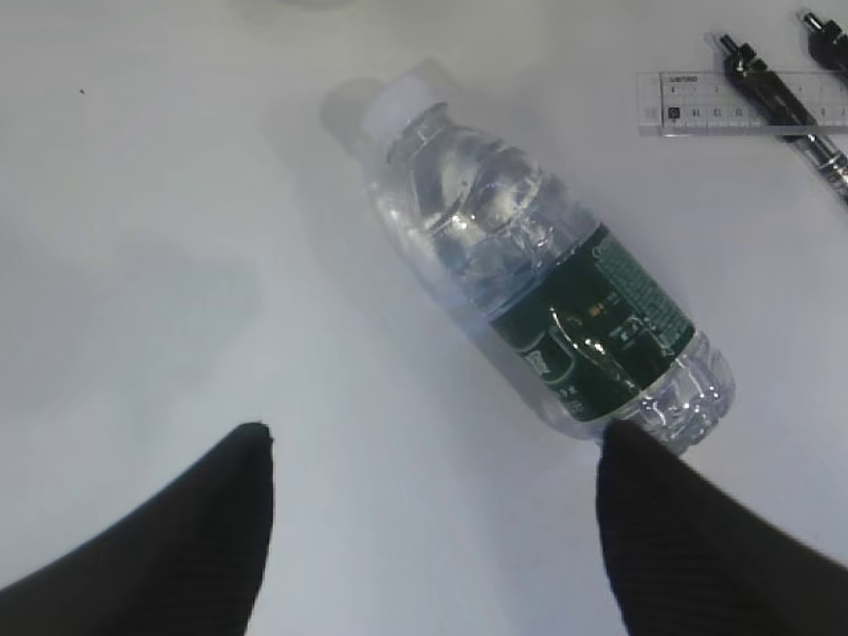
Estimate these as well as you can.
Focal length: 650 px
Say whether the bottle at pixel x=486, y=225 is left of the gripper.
No.
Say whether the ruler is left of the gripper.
No.
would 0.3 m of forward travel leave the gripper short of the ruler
No.
